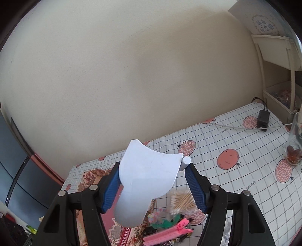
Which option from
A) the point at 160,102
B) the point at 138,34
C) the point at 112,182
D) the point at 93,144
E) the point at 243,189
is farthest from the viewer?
the point at 93,144

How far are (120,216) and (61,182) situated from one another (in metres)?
1.842

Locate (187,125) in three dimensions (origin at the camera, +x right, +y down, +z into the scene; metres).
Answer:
(0.159, -0.037, 0.529)

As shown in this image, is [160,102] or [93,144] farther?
[93,144]

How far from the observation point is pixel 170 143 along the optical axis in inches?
17.53

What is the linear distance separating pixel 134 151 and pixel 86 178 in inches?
13.57

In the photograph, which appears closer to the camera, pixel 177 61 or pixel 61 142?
pixel 177 61

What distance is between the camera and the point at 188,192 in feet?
0.786

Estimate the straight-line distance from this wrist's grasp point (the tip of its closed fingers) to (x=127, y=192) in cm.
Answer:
4.7

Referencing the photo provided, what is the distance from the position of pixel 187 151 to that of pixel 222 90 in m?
0.302

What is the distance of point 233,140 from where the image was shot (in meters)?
0.304

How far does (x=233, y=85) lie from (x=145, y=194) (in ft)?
1.727

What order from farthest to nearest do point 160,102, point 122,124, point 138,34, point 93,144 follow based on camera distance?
point 93,144 > point 122,124 > point 160,102 > point 138,34

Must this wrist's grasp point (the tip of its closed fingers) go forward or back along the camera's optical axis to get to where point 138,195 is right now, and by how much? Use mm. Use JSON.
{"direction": "back", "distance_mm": 39}

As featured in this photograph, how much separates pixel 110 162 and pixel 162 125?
0.315 metres

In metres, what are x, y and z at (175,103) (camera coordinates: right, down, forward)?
(0.093, -0.125, 0.471)

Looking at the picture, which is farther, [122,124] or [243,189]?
[122,124]

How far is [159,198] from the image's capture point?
0.289m

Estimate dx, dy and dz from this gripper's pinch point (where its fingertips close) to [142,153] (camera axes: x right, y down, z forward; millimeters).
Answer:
(-12, -17, -18)

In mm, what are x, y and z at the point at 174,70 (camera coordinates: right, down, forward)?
(78, -239, 387)

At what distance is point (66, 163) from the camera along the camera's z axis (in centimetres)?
90.4

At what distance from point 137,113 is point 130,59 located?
240mm

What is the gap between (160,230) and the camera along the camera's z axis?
19.4 centimetres

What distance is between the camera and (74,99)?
0.488 m

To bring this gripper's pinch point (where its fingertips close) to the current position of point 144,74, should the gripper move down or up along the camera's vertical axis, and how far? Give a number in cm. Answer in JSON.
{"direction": "up", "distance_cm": 26.3}

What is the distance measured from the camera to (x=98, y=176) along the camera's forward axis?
36.8 cm

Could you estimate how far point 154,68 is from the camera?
0.391m
